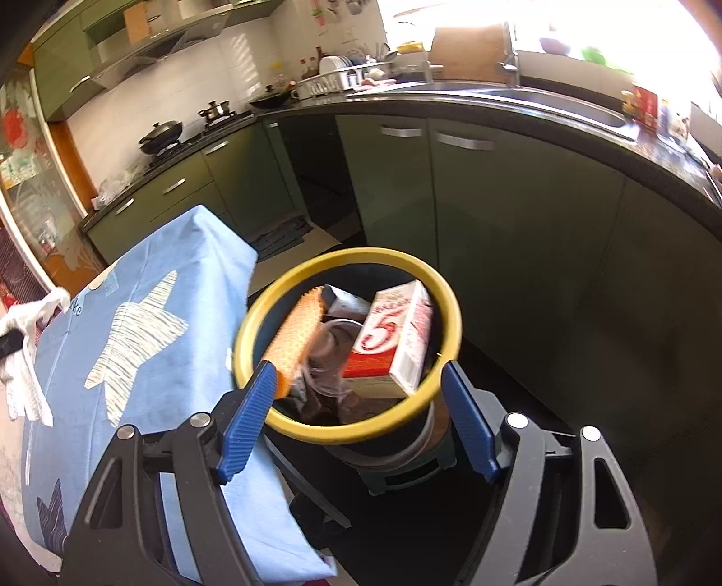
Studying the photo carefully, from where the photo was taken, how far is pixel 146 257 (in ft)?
1.302

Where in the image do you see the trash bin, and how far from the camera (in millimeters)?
(343, 259), 349 millimeters

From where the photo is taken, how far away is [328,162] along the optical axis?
0.983 meters

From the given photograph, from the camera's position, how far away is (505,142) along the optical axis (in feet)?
1.202

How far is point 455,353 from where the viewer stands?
0.218 metres

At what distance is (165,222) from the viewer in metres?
1.328

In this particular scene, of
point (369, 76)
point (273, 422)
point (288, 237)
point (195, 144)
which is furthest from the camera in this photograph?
point (288, 237)

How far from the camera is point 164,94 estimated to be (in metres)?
1.200

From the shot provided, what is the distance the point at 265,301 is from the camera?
32.4 centimetres

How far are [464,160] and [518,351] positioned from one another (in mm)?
507

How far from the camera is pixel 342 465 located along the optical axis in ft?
2.405

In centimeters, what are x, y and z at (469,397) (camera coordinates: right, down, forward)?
(3.9, 3.5, 8.5)

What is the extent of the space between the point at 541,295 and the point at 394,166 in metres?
0.485

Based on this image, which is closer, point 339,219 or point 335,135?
point 335,135

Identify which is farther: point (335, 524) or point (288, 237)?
point (288, 237)

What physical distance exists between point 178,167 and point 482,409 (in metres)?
1.733

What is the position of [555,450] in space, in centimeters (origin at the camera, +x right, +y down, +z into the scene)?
(6.1, 4.7, 5.9)

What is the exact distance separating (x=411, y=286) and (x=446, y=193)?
1.317ft
